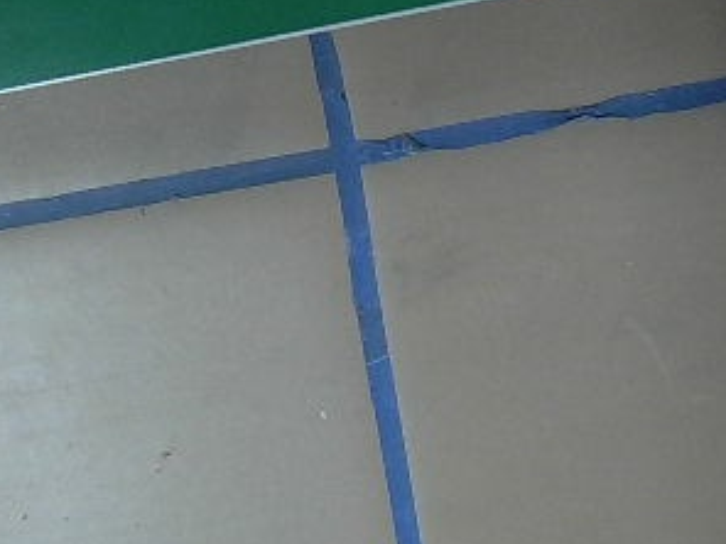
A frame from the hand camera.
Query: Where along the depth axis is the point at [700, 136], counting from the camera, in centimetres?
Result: Somewhere near 45.2 cm.
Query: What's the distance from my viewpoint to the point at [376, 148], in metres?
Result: About 0.449 m from the camera.
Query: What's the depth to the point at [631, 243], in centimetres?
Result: Somewhere near 46.0 cm.
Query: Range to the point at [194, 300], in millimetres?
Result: I'd estimate 460 mm.
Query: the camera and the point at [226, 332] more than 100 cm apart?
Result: No.
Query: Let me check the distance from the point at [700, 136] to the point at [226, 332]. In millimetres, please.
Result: About 203 mm, straight-line.
